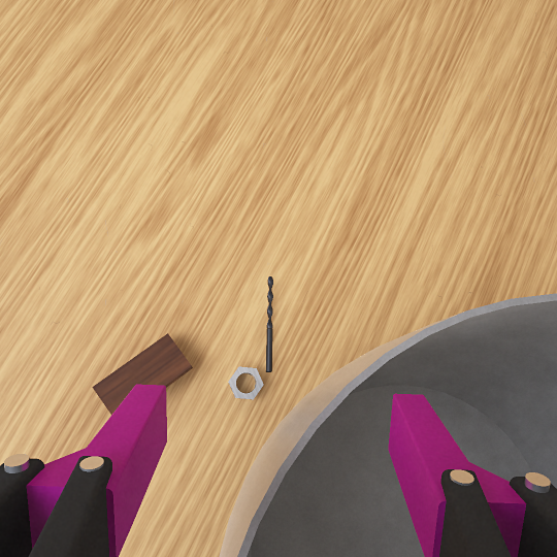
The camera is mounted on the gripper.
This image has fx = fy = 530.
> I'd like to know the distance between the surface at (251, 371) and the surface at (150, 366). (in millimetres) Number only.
62
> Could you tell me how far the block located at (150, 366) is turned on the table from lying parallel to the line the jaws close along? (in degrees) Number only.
40
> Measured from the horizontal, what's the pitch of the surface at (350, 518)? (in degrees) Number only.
0
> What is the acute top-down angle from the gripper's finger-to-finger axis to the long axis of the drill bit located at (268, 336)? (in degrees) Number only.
89
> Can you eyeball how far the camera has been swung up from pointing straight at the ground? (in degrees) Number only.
15
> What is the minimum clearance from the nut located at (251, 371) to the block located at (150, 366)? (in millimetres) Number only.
24
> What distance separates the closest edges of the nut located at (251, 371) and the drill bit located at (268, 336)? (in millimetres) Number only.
5
